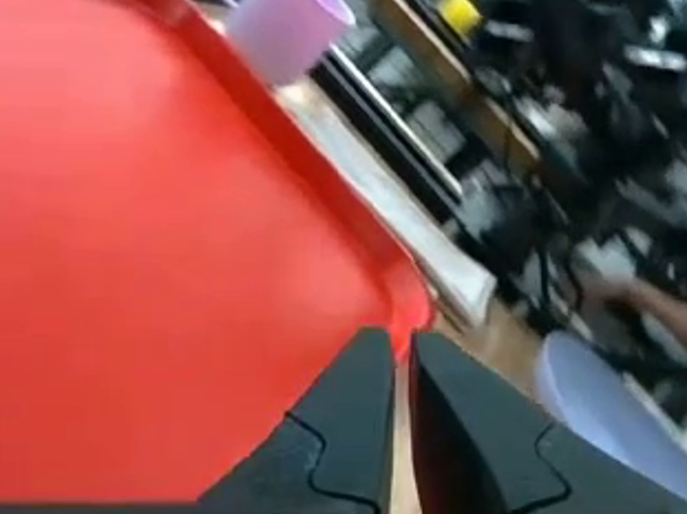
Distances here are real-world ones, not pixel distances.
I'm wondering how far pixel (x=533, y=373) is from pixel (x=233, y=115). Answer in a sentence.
The Euclidean distance from pixel (x=233, y=115) to pixel (x=533, y=373) measures 31.8cm.

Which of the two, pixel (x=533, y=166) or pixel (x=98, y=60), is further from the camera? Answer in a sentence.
Of pixel (x=533, y=166) and pixel (x=98, y=60), the one farther from the camera is pixel (x=533, y=166).

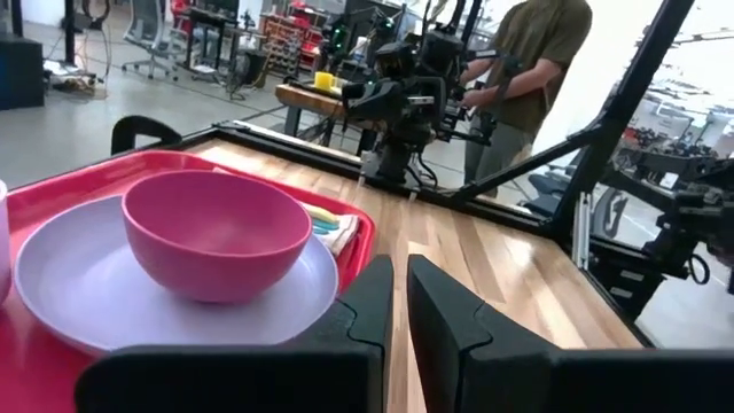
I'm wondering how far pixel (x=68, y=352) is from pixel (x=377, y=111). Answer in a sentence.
The Euclidean distance from pixel (x=377, y=111) to pixel (x=68, y=352) measures 48.5cm.

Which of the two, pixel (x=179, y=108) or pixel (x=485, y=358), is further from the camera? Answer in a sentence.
Of pixel (x=179, y=108) and pixel (x=485, y=358), the one farther from the camera is pixel (x=179, y=108).

